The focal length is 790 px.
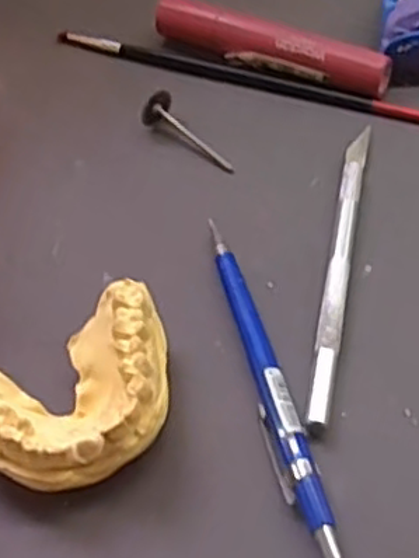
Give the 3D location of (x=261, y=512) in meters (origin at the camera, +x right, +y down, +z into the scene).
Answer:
(0.015, 0.070, 0.232)

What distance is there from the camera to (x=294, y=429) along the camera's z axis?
242mm

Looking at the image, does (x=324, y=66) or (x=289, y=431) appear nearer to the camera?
(x=289, y=431)

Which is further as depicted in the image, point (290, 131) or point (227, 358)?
point (290, 131)

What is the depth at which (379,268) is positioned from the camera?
0.946 feet

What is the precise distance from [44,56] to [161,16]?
0.185ft

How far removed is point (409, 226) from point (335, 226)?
30mm

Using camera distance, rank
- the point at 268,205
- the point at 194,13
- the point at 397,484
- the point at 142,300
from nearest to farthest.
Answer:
the point at 397,484 < the point at 142,300 < the point at 268,205 < the point at 194,13

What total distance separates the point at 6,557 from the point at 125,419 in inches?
2.10

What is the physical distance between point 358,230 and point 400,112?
6.4cm

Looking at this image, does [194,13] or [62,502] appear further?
[194,13]

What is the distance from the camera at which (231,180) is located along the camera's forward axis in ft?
1.06

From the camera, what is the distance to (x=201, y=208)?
0.32 meters

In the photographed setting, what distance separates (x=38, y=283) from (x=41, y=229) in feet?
0.09

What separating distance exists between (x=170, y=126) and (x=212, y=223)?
0.06 m

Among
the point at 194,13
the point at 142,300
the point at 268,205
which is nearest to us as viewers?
the point at 142,300

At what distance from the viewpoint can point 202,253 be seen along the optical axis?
0.30 m

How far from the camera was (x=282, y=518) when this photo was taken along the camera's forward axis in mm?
230

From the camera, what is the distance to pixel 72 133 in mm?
352

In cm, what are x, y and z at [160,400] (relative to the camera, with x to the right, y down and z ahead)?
(-1.5, 3.8, 24.9)

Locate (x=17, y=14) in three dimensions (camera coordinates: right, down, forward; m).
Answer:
(-0.087, -0.120, 0.407)

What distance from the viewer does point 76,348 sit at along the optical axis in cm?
26.6

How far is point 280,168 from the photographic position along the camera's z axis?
0.32 meters
